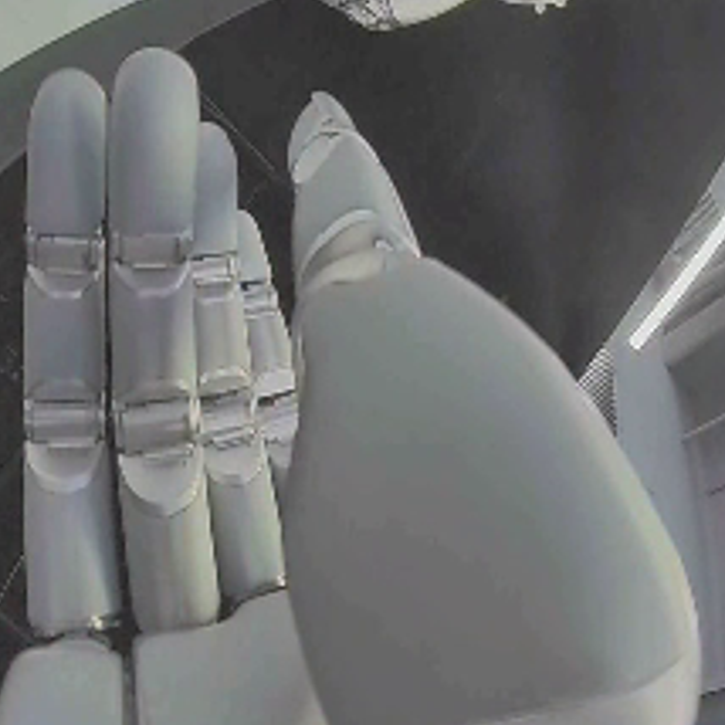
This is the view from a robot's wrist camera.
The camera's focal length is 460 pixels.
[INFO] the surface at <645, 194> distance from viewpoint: 101.9 centimetres
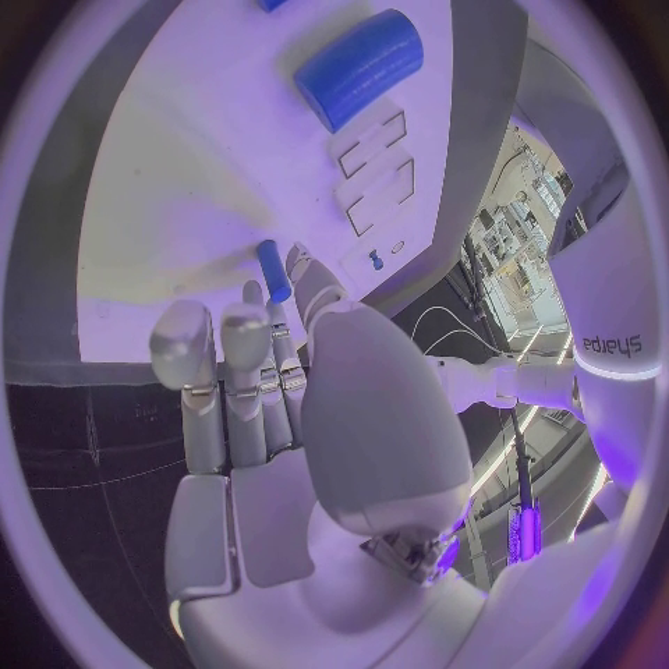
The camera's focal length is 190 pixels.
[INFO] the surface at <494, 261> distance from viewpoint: 228.5 centimetres
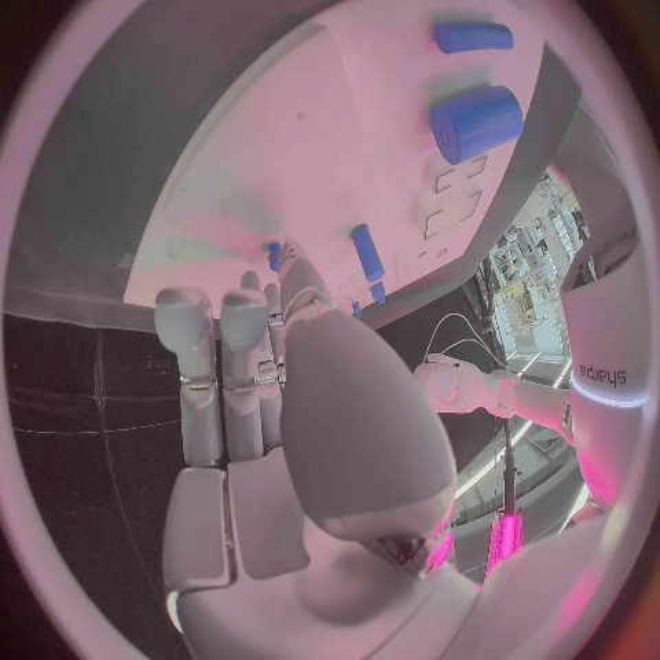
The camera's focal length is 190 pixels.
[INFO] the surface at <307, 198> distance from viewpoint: 12.1 centimetres
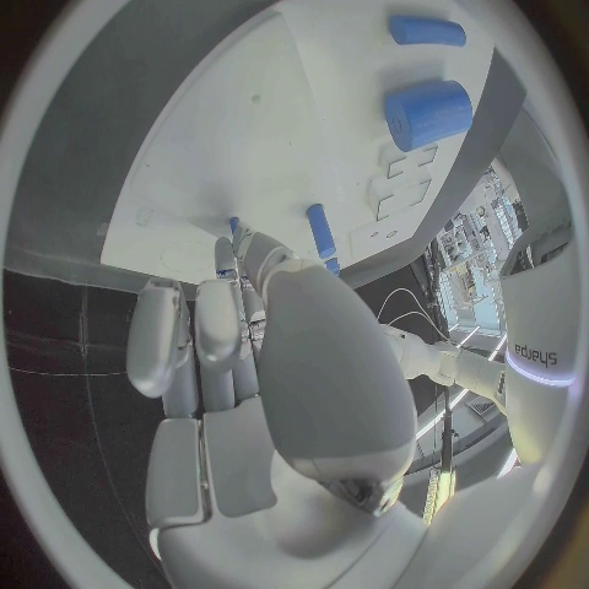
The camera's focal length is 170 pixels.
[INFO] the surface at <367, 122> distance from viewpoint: 8.7 centimetres
